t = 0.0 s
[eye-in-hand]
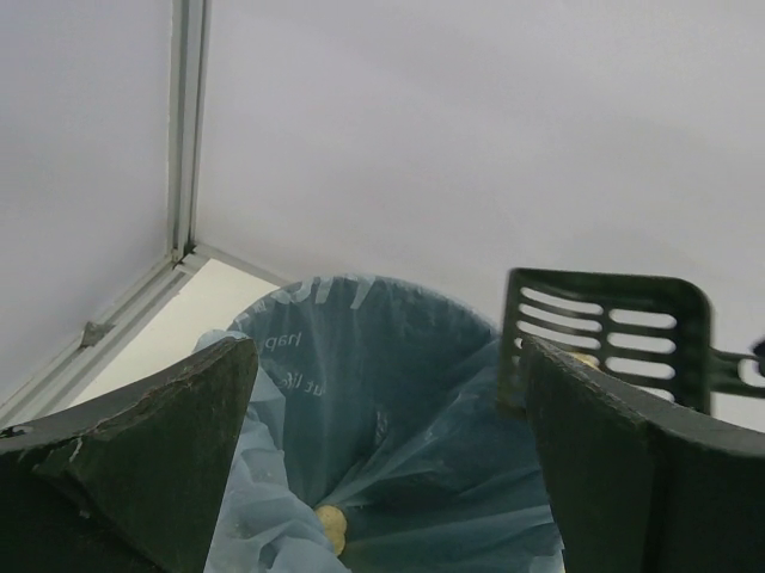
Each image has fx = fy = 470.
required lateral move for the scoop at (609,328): right
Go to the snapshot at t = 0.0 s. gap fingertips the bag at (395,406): 29.1 centimeters
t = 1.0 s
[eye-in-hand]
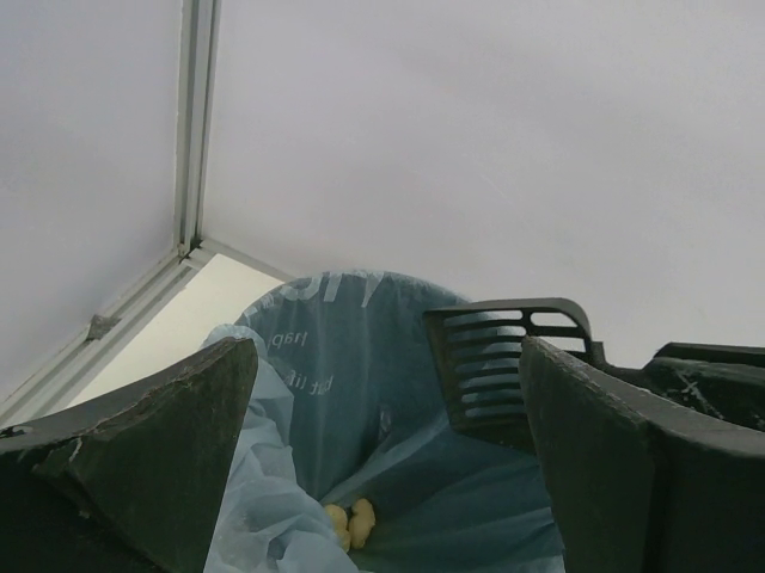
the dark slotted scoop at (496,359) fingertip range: 17.4 centimeters
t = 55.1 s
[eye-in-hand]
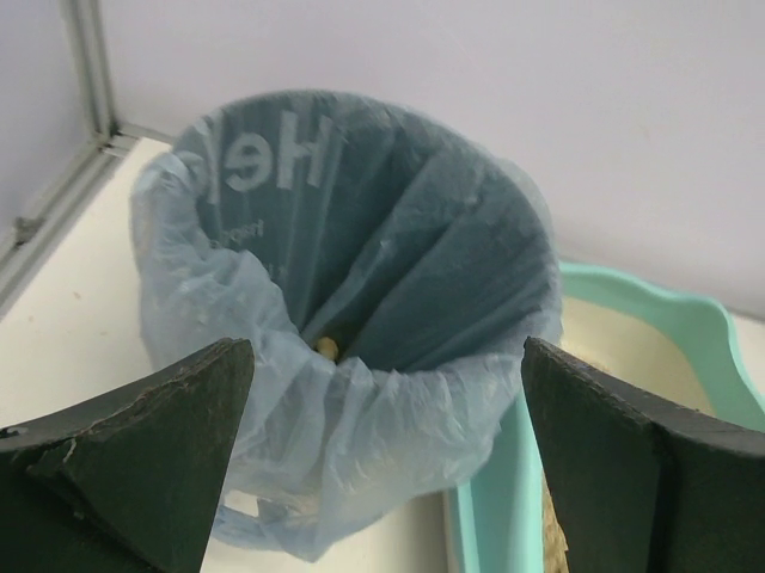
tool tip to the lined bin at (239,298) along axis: 4.5 centimeters
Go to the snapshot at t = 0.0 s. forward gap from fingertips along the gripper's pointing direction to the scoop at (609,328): 8.3 centimeters
